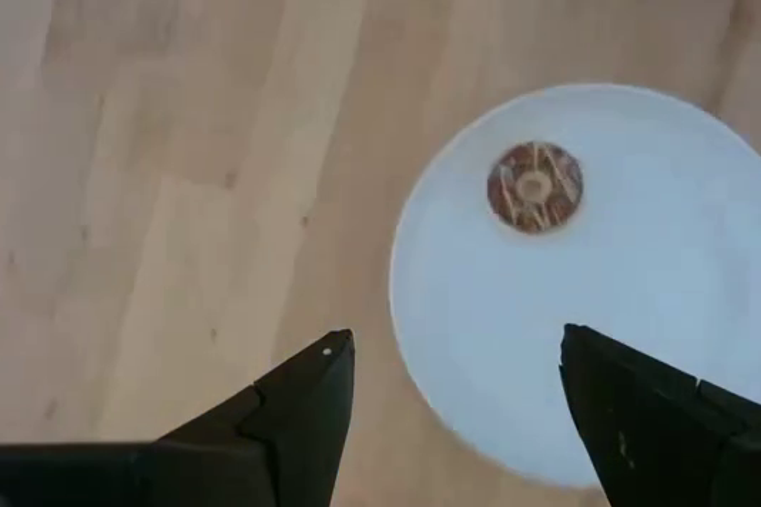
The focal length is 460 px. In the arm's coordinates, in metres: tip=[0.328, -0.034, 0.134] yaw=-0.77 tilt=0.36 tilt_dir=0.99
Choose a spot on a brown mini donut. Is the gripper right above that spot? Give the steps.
Brown mini donut: pixel (535, 188)
Going straight down, the gripper lands at: (450, 295)
Error right in the image ≈ 0.045 m
Error up in the image ≈ 0.056 m
Image right, in the arm's axes = (cos(yaw), sin(yaw)) = (cos(-0.77), sin(-0.77)) = (0.718, -0.696)
Image up, in the arm's axes = (-sin(yaw), cos(yaw)) = (0.696, 0.718)
Move = error right × image right + error up × image up = 0.045 × (0.718, -0.696) + 0.056 × (0.696, 0.718) = (0.071, 0.009) m
New position = tip + move = (0.328, -0.034) + (0.071, 0.009) = (0.399, -0.025) m
Length of the move = √(0.071² + 0.009²) = 0.072 m
Lined up (within 0.02 m)? 0.072 ≥ 0.02, so no
